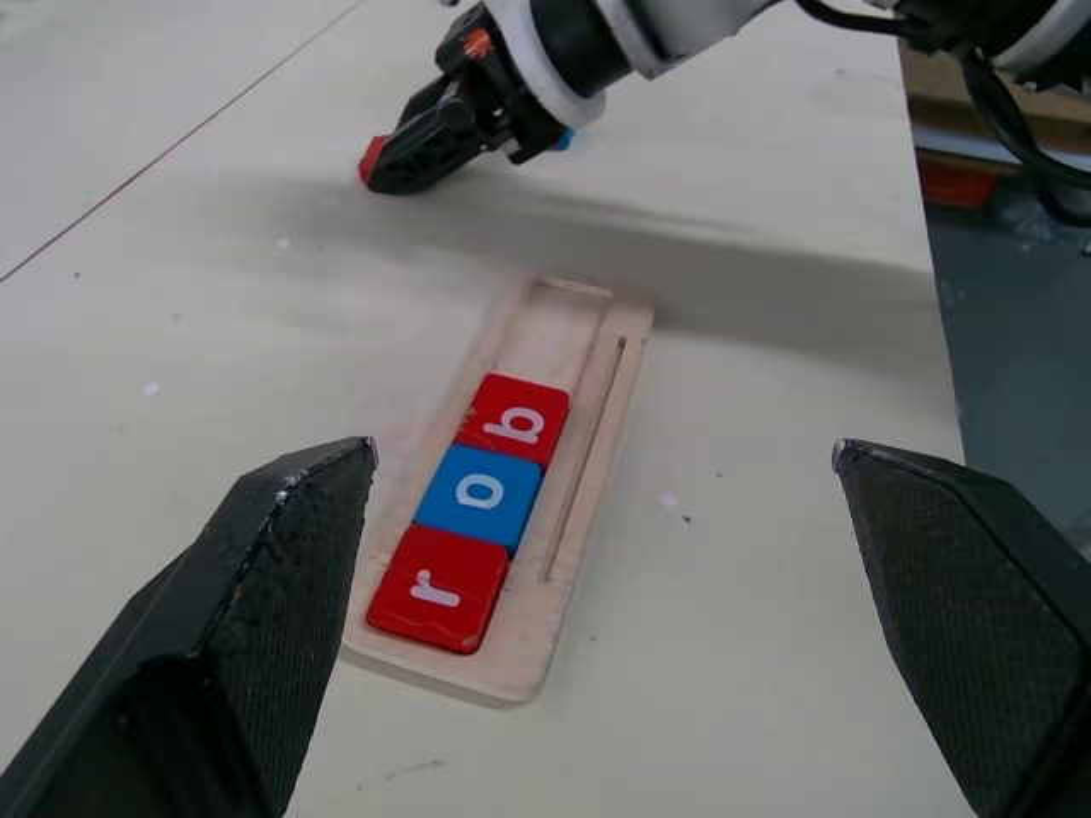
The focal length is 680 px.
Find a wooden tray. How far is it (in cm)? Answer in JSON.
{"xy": [588, 367], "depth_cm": 24.2}
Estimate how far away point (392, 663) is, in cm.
17.1
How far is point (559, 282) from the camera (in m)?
0.270
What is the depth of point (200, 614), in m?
0.059
